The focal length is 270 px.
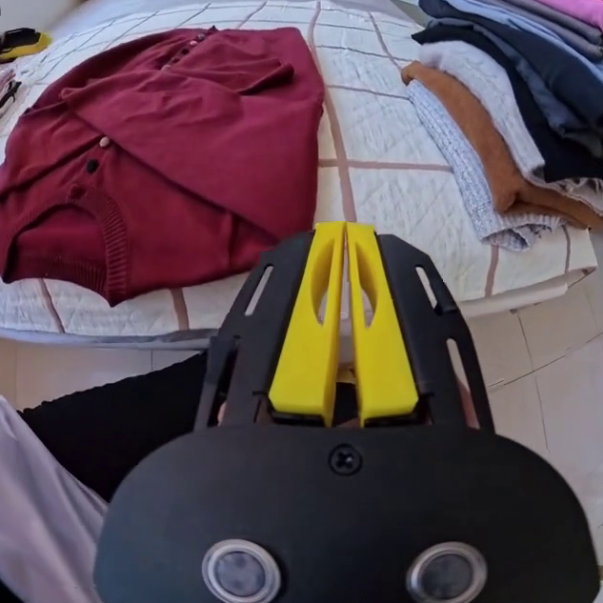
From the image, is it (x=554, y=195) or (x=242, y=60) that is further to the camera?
(x=242, y=60)

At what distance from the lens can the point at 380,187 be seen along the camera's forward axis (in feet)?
1.022

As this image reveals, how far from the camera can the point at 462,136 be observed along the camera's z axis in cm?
29.2

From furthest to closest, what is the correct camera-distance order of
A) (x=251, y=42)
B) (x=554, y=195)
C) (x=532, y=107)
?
(x=251, y=42) > (x=554, y=195) > (x=532, y=107)

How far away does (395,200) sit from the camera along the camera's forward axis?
30.7cm

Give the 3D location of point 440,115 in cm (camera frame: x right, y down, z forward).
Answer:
(21.4, -29.5, 31.7)

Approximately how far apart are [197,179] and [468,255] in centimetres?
35.3

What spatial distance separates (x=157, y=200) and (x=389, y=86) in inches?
19.21

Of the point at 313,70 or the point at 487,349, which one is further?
the point at 487,349

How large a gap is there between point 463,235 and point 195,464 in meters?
0.362

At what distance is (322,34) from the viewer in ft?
1.581

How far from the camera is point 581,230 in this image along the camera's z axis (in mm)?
326

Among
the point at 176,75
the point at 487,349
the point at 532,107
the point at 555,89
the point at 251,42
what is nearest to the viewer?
the point at 555,89

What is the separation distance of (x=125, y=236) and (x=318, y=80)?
400 mm

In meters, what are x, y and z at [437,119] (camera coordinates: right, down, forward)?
(0.212, -0.292, 0.325)

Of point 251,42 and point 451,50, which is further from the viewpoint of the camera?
point 251,42

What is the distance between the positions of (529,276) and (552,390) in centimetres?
111.8

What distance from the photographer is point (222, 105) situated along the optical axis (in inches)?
12.54

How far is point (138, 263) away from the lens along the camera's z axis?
26.5cm

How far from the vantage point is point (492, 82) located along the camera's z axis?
196 millimetres

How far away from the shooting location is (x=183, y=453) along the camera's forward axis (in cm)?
5.3

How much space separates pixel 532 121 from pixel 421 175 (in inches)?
6.69

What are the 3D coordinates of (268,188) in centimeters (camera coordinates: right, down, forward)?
(-3.9, -12.1, 27.4)
